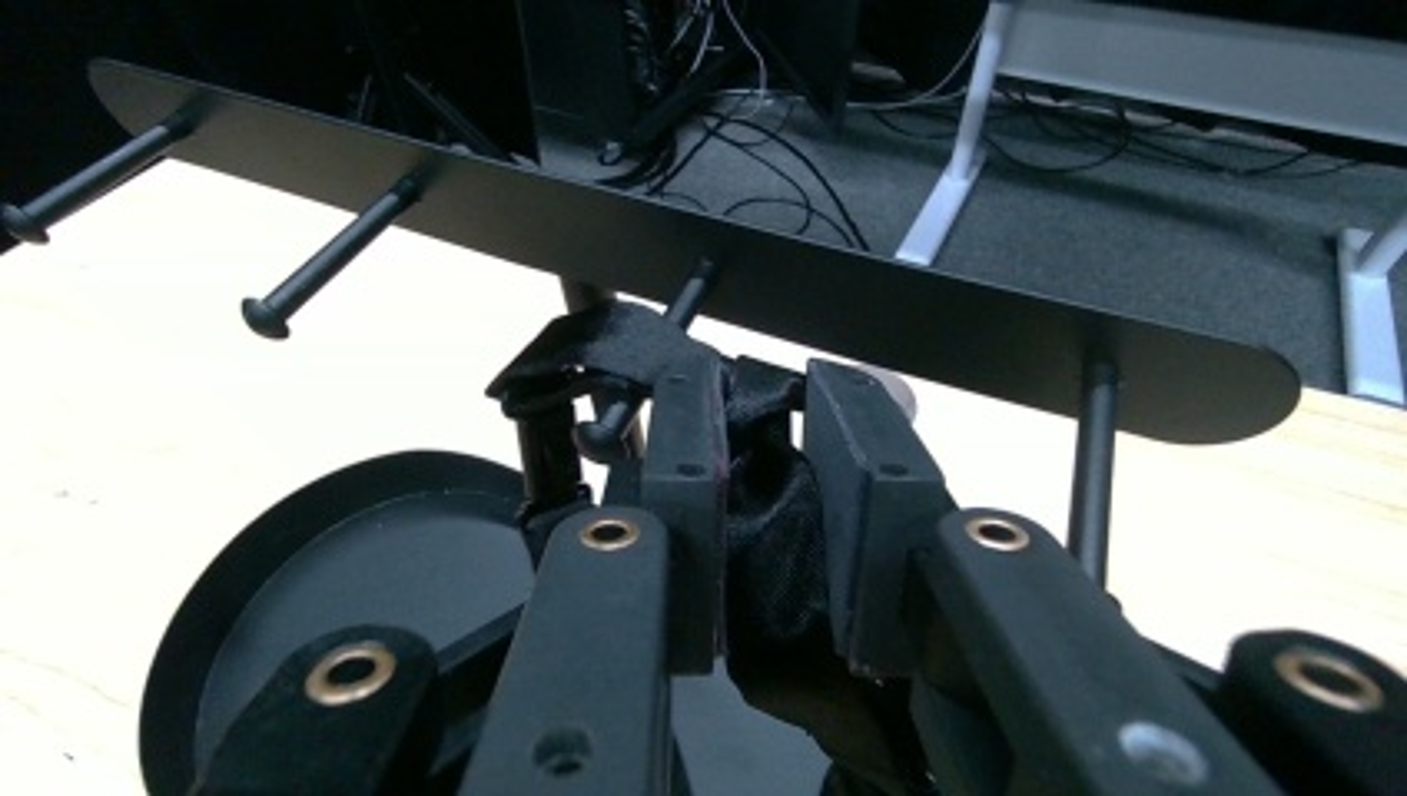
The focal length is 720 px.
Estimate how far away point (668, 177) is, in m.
1.643
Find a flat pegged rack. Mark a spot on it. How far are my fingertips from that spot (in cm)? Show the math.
Where the fingertips would meet: at (759, 439), depth ≈ 11.2 cm
Flat pegged rack: at (927, 313), depth ≈ 11.7 cm
Forward = object depth − fingertip depth = 11.7 − 11.2 = 0.5 cm
Right of the fingertips ≈ 2.8 cm
Down from the fingertips ≈ -2.0 cm
Total distance = √(forward² + right² + down²) = √(0.5² + 2.8² + (-2.0)²) = 3.5 cm
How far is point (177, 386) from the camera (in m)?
0.379
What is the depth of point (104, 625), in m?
0.290
